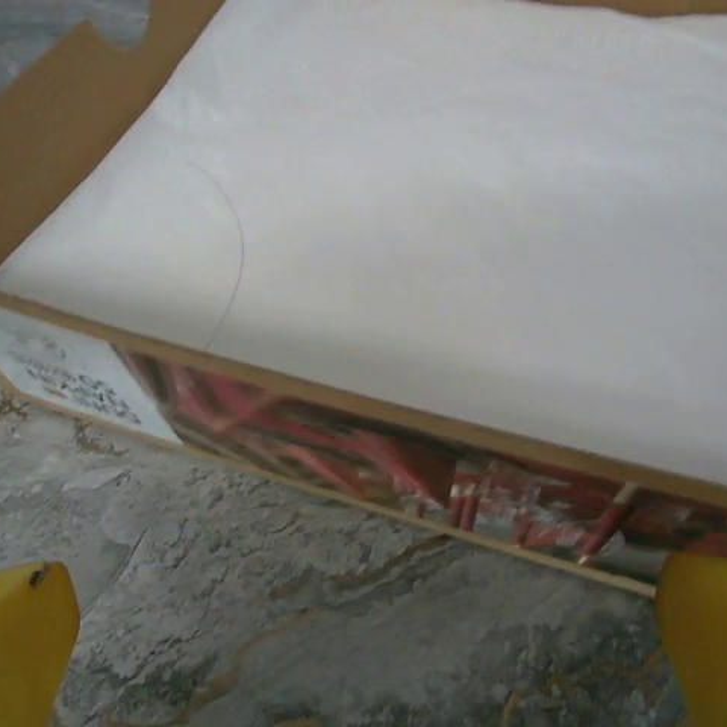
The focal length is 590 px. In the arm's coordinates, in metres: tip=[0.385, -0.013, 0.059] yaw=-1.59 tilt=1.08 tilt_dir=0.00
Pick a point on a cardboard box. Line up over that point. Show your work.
Cardboard box: at (374, 452)
Where the gripper would land: (373, 643)
Offset right in the picture ~ 0.002 m
Offset up in the picture ~ 0.024 m
Picture right, in the arm's axes = (cos(yaw), sin(yaw)) = (cos(-1.59), sin(-1.59)) = (-0.019, -1.000)
Picture up, in the arm's axes = (-sin(yaw), cos(yaw)) = (1.000, -0.019)
Move = offset right * picture right + offset up * picture up = 0.002 * (-0.019, -1.000) + 0.024 * (1.000, -0.019) = (0.024, -0.002) m
New position = tip + move = (0.385, -0.013) + (0.024, -0.002) = (0.409, -0.015) m
Length of the move = sqrt(0.024**2 + (-0.002)**2) = 0.024 m
Lined up already (within 0.02 m)? 0.024 >= 0.02, so no
